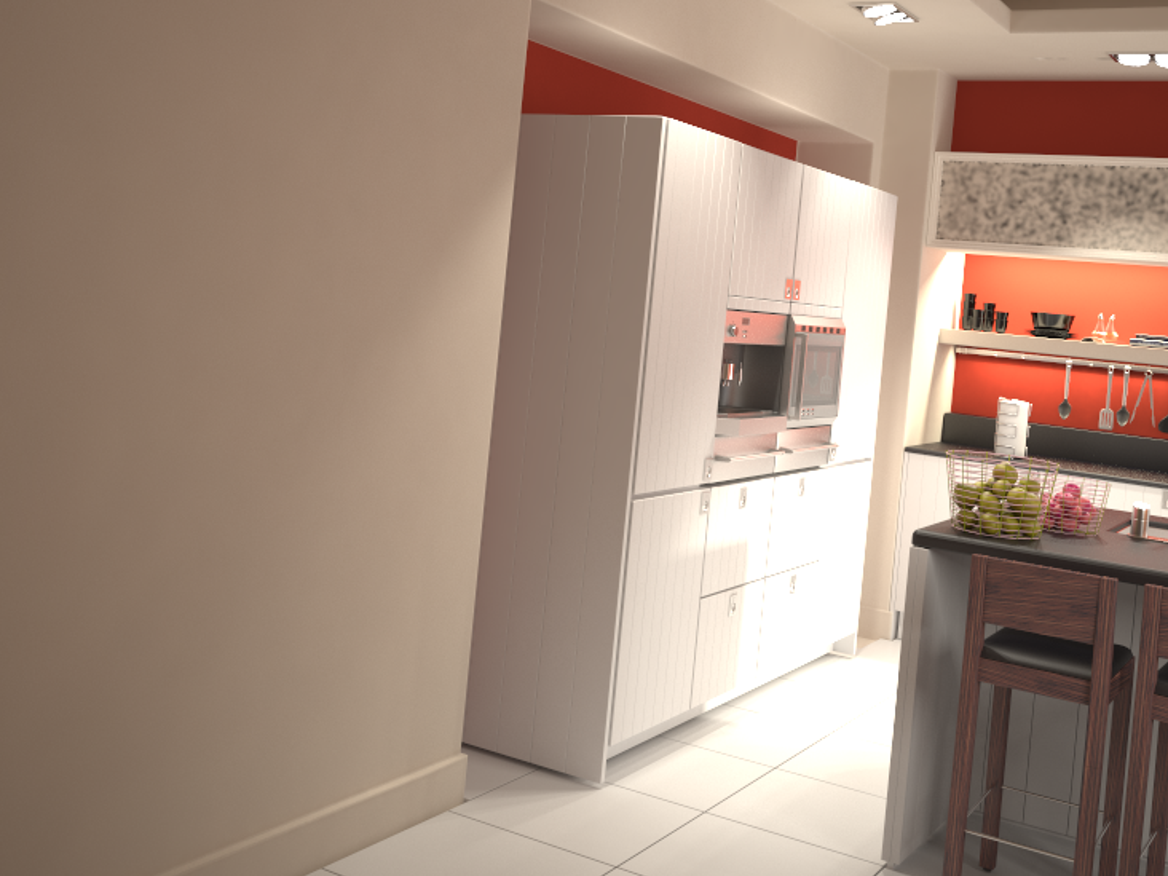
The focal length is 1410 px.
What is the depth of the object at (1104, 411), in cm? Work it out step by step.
Opposite edges: (1108, 364), (1108, 431)
True size ≈ 36.5 cm
Apparent size = 431 - 364 = 67 px
Depth = focal length · true size / apparent size = 1410 · 36.5 / 67 = 768.1 cm
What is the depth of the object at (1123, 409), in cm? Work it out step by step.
Opposite edges: (1125, 366), (1124, 426)
True size ≈ 32.5 cm
Apparent size = √((1125 - 1124)² + (426 - 366)²) = 60 px
Depth = focal length · true size / apparent size = 1410 · 32.5 / 60 = 763.8 cm
